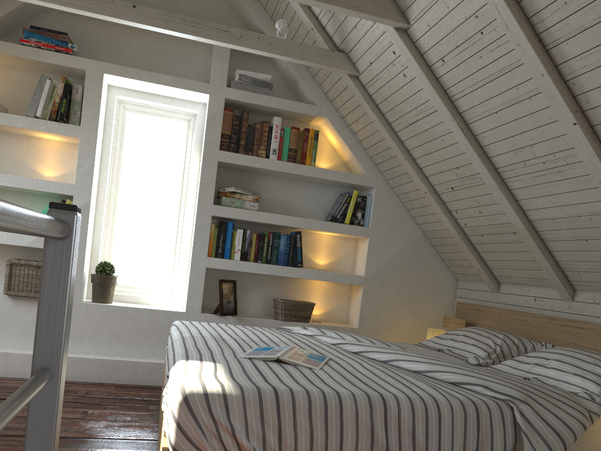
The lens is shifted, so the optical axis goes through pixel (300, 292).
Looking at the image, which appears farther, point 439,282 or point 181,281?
point 439,282

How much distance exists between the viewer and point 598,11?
1.51 metres

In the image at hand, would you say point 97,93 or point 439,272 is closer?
point 97,93

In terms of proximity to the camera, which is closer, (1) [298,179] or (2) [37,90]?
(2) [37,90]

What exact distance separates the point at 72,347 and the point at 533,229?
2.58 m

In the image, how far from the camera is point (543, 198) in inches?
89.7

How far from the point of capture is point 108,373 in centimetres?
301

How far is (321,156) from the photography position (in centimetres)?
351

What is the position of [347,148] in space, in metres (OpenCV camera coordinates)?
(0.31, -0.94, 3.37)

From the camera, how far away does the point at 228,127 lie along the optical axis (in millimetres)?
3184

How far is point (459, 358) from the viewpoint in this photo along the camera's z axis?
101 inches

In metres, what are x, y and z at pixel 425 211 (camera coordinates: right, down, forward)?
(0.79, -0.51, 3.27)

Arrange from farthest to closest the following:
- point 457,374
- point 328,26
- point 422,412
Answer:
point 328,26 → point 457,374 → point 422,412

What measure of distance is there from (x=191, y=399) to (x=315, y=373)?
46 centimetres

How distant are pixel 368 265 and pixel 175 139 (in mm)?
1532

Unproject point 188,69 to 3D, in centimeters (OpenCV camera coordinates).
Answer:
(-71, -141, 326)

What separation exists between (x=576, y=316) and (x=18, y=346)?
300 centimetres

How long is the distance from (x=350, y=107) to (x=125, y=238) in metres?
1.67

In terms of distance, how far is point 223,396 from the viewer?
137cm

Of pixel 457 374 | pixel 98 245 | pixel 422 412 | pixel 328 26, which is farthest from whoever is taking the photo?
pixel 98 245

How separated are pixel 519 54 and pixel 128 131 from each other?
245cm

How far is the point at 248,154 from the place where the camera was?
3.23m

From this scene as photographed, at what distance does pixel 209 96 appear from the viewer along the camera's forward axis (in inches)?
122
